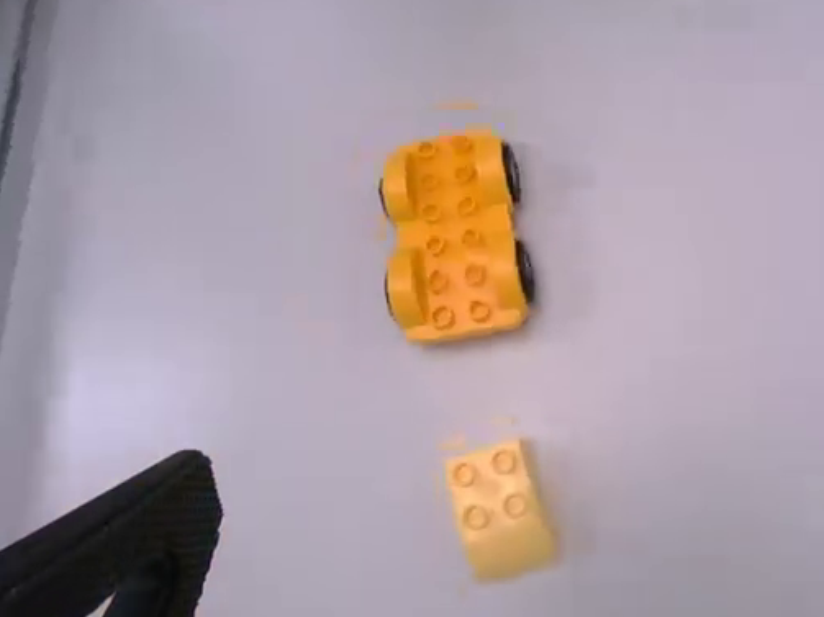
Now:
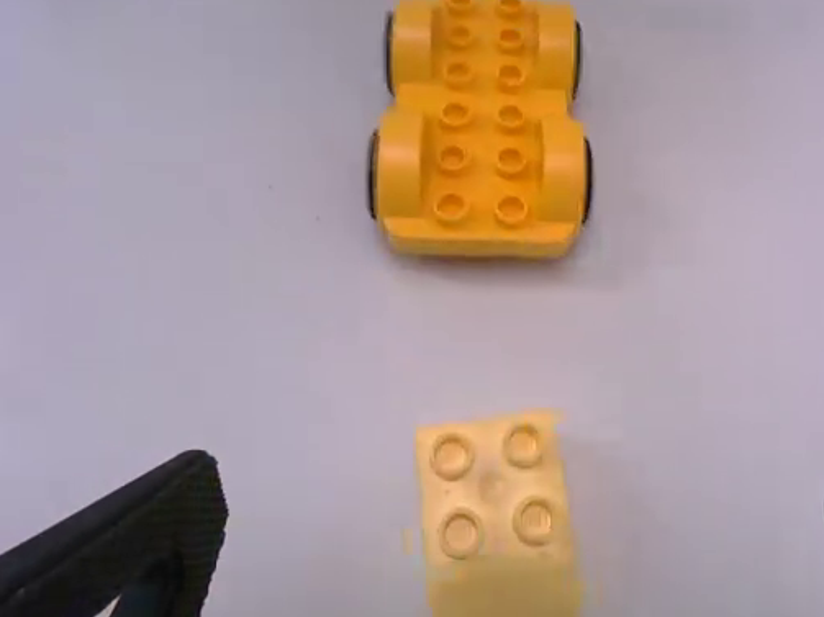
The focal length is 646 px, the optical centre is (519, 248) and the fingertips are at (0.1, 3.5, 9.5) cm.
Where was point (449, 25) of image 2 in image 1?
[419, 174]
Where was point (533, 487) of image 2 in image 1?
[512, 485]
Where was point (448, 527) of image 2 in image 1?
[468, 514]
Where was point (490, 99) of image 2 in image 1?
[455, 226]
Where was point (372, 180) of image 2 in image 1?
[390, 304]
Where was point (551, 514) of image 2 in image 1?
[524, 500]
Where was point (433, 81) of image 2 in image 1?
[416, 220]
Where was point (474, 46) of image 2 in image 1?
[438, 187]
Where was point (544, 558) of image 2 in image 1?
[524, 523]
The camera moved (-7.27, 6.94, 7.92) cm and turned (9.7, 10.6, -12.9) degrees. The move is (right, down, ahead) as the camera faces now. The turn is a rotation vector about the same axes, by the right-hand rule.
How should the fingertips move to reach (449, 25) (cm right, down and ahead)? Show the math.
Match in image 1: (419, 174)
Lens distortion: small
Without the rotation = (419, 174) rotated by (-9.7, -10.6, 12.9) degrees = (301, 247)
Disparity in y = 247 - 25 = 222 px
Pixels from centre = 247 - 248 = -1 px
Depth = (focal length × move down - pixels from centre × move ahead) / disparity = (646 × 6.94 - (-1) × 7.92) / 222 = (4483.24 - (-7.92)) / 222 = 4491.16 / 222 = 20.2 cm
Right of the camera = (x - centre x) × depth / focal length = (449 - 519) × 20.2 / 646 = -2.2 cm
Down from the camera = (y - centre y) × depth / focal length = (25 - 248) × 20.2 / 646 = -7.0 cm
Offset = (right, down, depth) - fingertips = (-2.2, -7.0, 20.2) - (0.1, 3.5, 9.5) = (-2.3, -10.5, 10.7) cm
Between the fingers? no
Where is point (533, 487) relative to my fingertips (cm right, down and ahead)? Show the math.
Match in image 1: (512, 485)
Lens distortion: small
Without the rotation = (512, 485) rotated by (-9.7, -10.6, 12.9) degrees = (313, 604)
Disparity in x = 313 - 533 = -220 px
Pixels from centre = 313 - 519 = -206 px
Depth = (focal length × move right - pixels from centre × move ahead) / disparity = (646 × (-7.27) - (-206) × 7.92) / (-220) = (-4696.42 - (-1631.52)) / (-220) = -3064.9 / (-220) = 13.9 cm
Right of the camera = (x - centre x) × depth / focal length = (533 - 519) × 13.9 / 646 = 0.3 cm
Down from the camera = (y - centre y) × depth / focal length = (487 - 248) × 13.9 / 646 = 5.1 cm
Offset = (right, down, depth) - fingertips = (0.3, 5.1, 13.9) - (0.1, 3.5, 9.5) = (0.2, 1.6, 4.4) cm
Between the fingers? no
